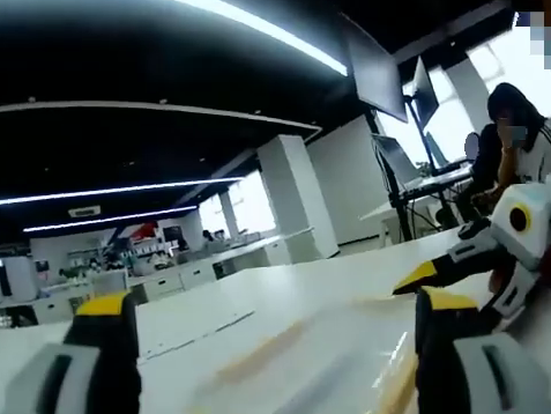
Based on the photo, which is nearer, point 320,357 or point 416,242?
point 320,357

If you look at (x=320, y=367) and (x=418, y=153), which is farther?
(x=418, y=153)

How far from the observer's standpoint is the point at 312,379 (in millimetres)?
224

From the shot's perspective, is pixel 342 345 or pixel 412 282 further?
pixel 342 345

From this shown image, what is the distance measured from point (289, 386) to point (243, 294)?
0.550 m

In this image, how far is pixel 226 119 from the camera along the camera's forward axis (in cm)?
363.7

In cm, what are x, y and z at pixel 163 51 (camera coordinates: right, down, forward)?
(-114.5, -154.5, 190.1)

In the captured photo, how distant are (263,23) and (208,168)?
12.659 feet

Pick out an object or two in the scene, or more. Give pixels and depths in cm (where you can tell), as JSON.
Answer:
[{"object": "monitor", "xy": [406, 178], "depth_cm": 79.8}, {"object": "box", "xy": [296, 404]}, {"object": "yellow latch", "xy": [258, 352]}, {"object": "white table", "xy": [278, 305], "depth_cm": 54.9}]

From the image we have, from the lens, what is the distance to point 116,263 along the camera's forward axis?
5.013 meters

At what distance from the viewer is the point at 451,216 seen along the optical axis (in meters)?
1.500

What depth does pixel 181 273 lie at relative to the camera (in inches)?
88.96

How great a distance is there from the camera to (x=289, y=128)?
462.3cm

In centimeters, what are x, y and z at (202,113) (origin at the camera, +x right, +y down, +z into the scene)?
(-107.1, -134.6, 326.7)

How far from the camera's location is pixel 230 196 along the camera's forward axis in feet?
20.177

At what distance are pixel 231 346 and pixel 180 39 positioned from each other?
8.342ft

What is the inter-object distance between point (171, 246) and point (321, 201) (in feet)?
10.981

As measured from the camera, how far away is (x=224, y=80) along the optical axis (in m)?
2.703
